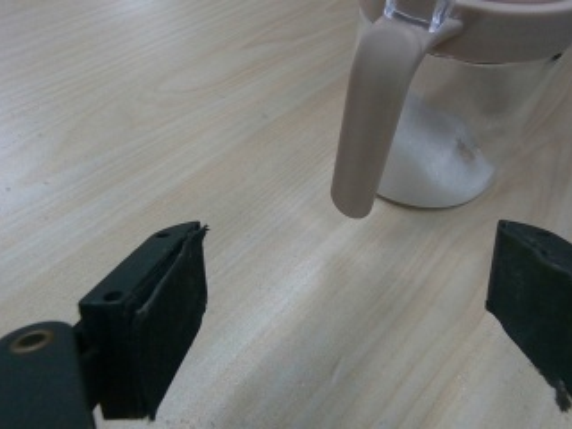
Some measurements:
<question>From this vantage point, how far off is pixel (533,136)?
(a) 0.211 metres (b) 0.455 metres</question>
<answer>(a) 0.211 metres</answer>
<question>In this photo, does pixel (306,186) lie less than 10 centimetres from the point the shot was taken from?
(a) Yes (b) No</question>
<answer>(b) No</answer>
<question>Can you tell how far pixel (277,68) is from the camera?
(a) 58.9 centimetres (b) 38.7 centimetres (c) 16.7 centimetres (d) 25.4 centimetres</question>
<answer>(d) 25.4 centimetres</answer>
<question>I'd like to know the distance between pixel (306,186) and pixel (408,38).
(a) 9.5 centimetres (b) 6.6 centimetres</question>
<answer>(a) 9.5 centimetres</answer>
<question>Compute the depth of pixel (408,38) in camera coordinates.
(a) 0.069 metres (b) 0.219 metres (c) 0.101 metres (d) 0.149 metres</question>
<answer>(c) 0.101 metres</answer>
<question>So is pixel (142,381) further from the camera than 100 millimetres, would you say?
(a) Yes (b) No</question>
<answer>(b) No</answer>
